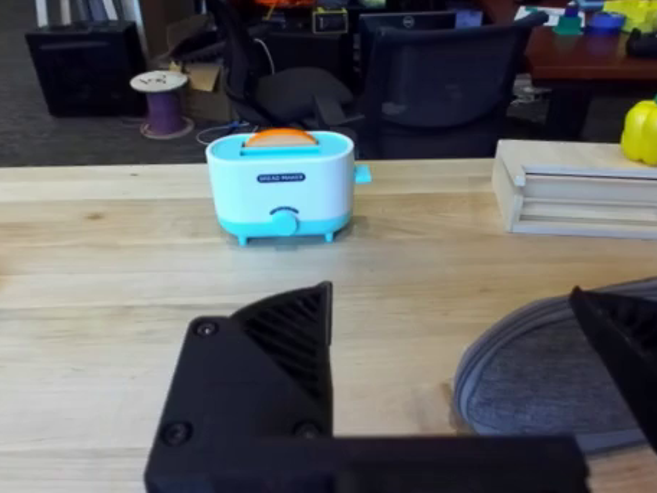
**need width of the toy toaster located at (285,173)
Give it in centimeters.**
13.2 centimeters

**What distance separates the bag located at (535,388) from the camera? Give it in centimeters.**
29.3 centimeters

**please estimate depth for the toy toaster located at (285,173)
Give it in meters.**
0.472 meters

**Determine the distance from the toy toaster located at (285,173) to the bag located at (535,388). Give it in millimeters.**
279 millimeters

